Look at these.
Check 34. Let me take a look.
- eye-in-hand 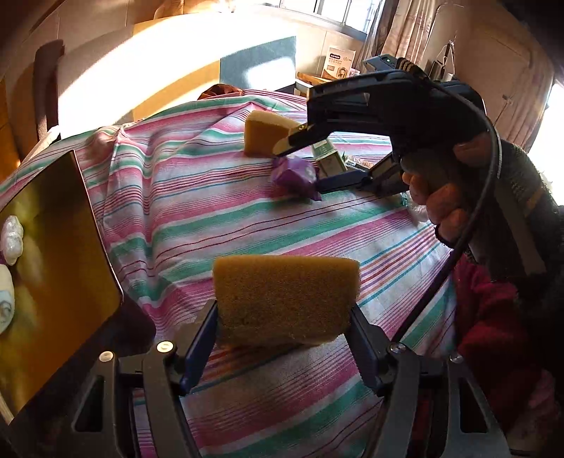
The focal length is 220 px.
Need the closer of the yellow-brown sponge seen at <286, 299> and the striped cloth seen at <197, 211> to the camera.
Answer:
The yellow-brown sponge
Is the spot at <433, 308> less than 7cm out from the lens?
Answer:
No
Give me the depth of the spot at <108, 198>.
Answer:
18.2cm
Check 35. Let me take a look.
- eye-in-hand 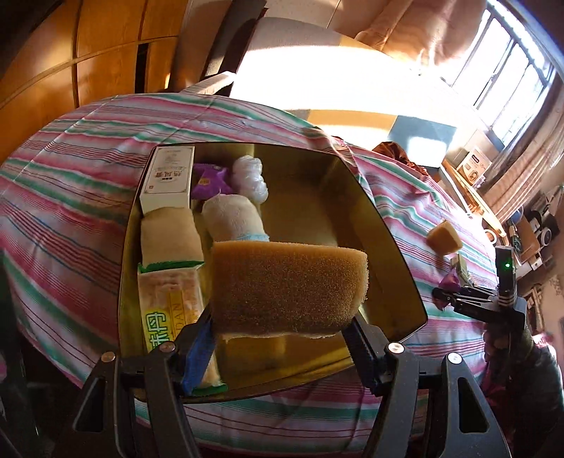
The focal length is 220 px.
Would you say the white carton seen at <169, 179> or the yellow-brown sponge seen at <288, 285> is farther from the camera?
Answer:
The white carton
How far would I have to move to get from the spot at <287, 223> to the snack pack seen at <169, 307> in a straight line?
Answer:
17.6cm
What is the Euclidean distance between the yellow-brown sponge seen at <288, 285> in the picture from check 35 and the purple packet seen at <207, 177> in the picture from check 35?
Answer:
19.5cm
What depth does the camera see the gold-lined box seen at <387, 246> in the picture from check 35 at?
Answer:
24.3cm
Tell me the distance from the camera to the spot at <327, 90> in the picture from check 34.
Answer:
11.6cm
